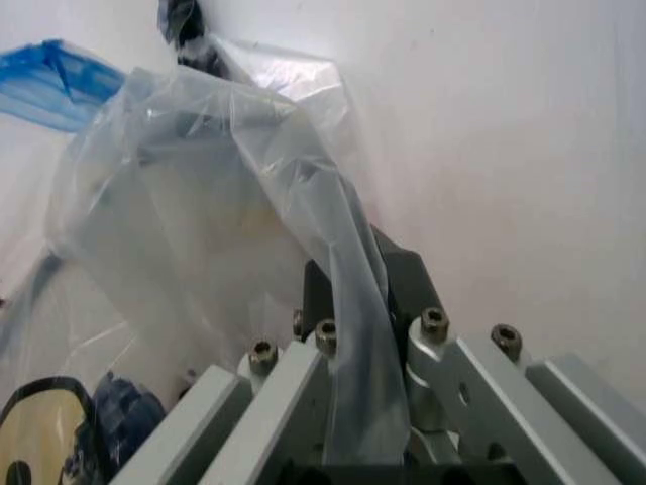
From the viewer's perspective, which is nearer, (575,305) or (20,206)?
(575,305)

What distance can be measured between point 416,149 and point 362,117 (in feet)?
0.209

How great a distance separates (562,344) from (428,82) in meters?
0.273

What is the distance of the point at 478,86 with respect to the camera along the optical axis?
0.331m

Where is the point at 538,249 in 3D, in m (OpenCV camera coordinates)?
(0.239, 0.004, 0.356)

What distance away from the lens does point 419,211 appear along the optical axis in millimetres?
372

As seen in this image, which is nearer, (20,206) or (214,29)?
(214,29)

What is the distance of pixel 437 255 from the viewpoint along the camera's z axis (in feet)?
1.245

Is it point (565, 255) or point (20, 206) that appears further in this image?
point (20, 206)

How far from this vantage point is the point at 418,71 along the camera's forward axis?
1.112ft

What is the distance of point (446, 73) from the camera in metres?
0.334

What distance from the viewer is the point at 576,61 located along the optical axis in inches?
12.19

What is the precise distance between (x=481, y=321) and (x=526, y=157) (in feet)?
0.483

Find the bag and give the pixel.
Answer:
[202,182]

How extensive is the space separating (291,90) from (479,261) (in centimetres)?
25.3

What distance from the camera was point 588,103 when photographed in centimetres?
31.6

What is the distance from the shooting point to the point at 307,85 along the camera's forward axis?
1.111 feet

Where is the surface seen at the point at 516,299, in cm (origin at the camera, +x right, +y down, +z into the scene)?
(22.5, 4.8, 37.3)
